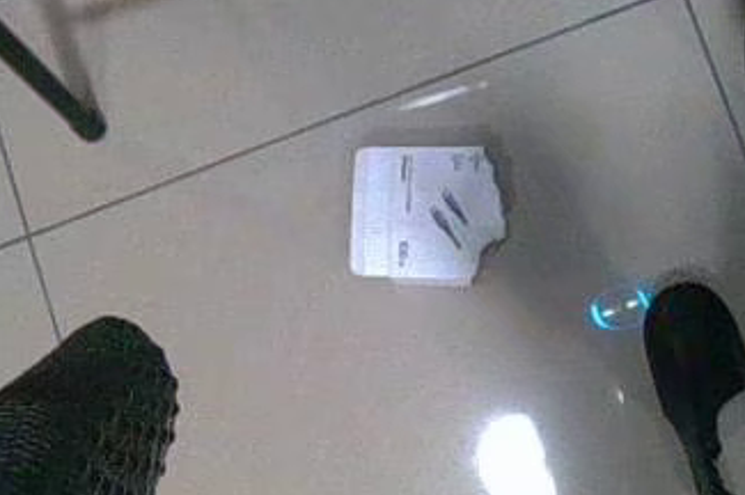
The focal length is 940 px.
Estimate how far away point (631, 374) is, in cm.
67.7
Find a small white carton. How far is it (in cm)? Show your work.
Position in the image: (422, 214)
Edge pixels: (351, 215), (505, 215)
Size in pixels = 505 - 351 = 154 px
Physical size ~ 11.4 cm
Depth = focal length * physical size / size in pixels = 940 * 11.4 / 154 = 69.6 cm
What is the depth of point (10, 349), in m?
0.758
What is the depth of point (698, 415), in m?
0.641
